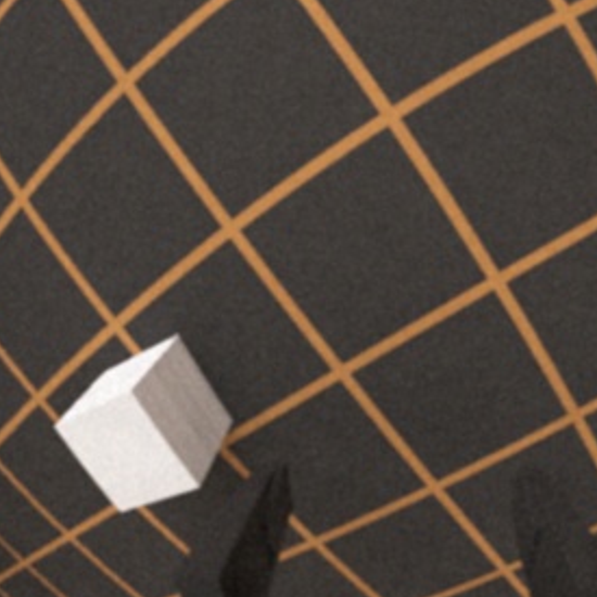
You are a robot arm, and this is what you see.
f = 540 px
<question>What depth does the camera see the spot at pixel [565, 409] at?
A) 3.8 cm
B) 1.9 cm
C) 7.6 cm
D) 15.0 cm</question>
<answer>D)</answer>
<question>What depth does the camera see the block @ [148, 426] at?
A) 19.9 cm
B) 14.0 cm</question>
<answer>B)</answer>
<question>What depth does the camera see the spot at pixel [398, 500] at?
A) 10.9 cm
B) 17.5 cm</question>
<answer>B)</answer>
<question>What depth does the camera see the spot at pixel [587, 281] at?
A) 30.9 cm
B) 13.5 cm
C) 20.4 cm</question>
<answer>B)</answer>
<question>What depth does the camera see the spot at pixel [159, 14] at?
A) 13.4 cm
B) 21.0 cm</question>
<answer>A)</answer>
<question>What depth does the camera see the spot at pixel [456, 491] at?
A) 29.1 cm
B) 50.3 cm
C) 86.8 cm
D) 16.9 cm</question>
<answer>D)</answer>
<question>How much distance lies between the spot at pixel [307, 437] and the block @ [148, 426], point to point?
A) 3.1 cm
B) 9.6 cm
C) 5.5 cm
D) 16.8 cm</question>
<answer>C)</answer>
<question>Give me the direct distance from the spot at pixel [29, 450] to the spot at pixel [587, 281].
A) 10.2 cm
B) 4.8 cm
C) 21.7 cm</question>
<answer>C)</answer>
